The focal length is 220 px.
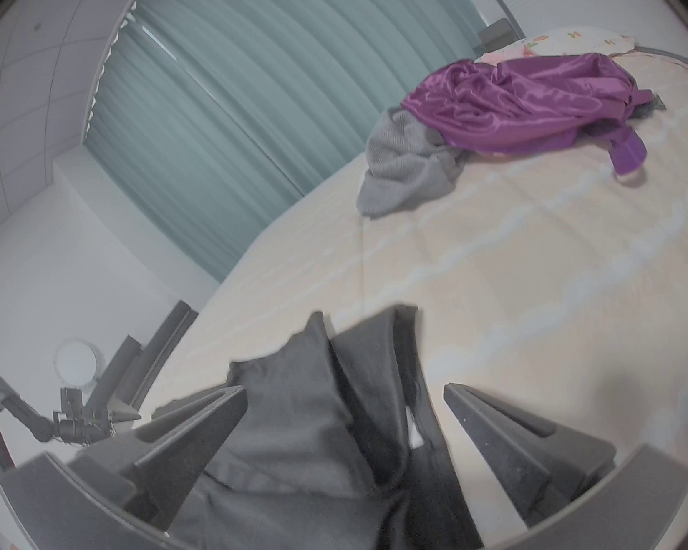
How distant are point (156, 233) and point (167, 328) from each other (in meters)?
1.078

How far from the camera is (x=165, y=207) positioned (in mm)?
1806

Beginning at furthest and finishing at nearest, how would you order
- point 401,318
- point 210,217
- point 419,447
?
point 210,217, point 401,318, point 419,447

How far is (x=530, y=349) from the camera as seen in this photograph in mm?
81

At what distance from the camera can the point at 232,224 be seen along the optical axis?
193.8cm

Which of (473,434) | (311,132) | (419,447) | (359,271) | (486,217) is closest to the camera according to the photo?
(473,434)

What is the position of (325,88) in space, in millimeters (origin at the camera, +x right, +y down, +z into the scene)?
(-113, -1188, 1119)

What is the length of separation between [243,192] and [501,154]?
1.912m

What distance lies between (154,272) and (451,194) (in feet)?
8.696

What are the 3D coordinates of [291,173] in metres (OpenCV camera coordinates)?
(-0.390, -0.769, 1.524)

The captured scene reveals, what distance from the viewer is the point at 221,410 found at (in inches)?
2.63

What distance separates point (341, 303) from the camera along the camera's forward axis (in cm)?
21.3

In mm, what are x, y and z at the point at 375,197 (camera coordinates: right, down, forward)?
(44, -109, 293)

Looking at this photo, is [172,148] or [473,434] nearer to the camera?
[473,434]

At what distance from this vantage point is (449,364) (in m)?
0.107

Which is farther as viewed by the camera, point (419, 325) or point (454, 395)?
point (419, 325)

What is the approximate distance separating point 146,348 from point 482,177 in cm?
250.3

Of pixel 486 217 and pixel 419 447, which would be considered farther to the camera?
pixel 486 217

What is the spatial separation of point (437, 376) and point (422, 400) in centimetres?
1.6

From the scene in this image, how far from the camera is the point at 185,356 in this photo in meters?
0.522

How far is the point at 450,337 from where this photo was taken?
0.385 ft

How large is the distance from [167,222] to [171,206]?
0.691 ft

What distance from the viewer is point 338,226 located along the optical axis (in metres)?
0.379
